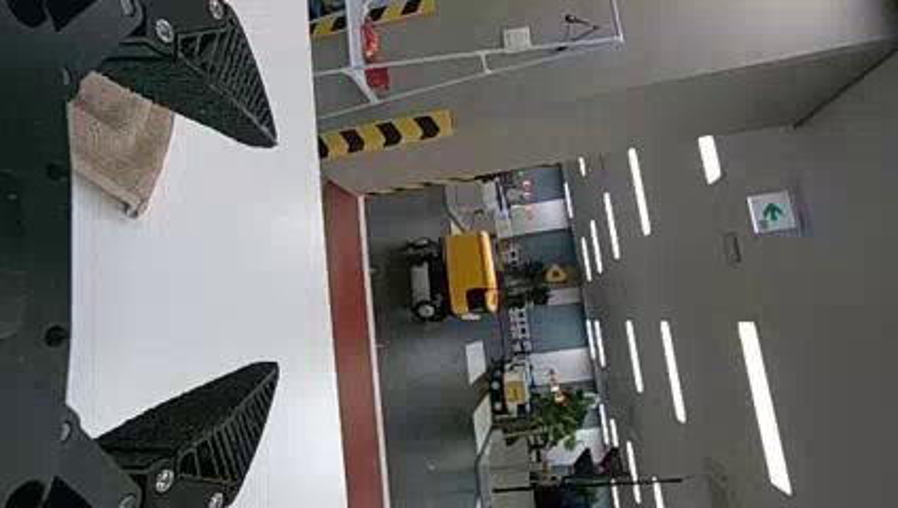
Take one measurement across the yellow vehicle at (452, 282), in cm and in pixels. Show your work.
Real size: about 69.1 cm
Opposite edges: (447, 237), (457, 313)
Size in pixels = sqrt((457 - 447)^2 + (313 - 237)^2) = 77 px
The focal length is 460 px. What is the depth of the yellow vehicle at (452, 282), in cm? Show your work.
Distance from the camera = focal length * real size / size in pixels = 460 * 69.1 / 77 = 412.8 cm
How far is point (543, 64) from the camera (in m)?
2.096
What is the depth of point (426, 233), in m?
5.249
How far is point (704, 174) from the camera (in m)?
4.055
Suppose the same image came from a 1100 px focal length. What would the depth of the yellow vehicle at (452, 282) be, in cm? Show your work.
Distance from the camera = focal length * real size / size in pixels = 1100 * 69.1 / 77 = 987.1 cm
